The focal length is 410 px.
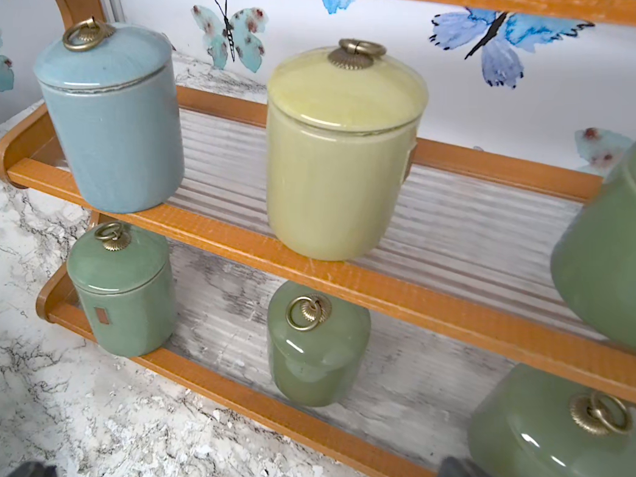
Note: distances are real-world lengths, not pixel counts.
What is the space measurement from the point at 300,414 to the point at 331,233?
0.167m

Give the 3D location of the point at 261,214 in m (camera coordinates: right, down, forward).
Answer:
(-0.040, -0.015, 0.273)

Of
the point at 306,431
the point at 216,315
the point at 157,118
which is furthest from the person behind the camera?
the point at 216,315

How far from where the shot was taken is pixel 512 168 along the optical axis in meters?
0.313

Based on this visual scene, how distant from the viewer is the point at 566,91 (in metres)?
0.471

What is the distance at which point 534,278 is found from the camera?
0.261 metres

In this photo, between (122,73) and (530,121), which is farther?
(530,121)

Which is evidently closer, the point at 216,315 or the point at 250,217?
the point at 250,217

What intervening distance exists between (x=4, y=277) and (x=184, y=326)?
0.718 ft

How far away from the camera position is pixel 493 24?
0.462 meters

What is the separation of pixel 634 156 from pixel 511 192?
9.3cm

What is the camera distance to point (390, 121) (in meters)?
0.192

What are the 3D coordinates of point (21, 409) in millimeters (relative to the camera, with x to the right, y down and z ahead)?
(-261, 141, 312)

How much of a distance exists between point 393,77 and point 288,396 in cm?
23.1

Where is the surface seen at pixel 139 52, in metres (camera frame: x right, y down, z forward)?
(-0.099, -0.096, 0.213)

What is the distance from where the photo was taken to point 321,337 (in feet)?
0.920

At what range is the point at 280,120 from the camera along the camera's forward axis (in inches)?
7.86

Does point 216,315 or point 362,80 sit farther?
point 216,315

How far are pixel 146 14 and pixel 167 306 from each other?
0.572m

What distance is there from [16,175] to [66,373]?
0.577ft

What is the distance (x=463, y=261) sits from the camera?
264mm

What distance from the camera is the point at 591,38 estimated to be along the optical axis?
0.436 m

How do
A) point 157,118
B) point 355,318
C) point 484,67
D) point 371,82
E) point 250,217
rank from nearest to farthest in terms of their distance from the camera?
point 371,82 → point 157,118 → point 250,217 → point 355,318 → point 484,67
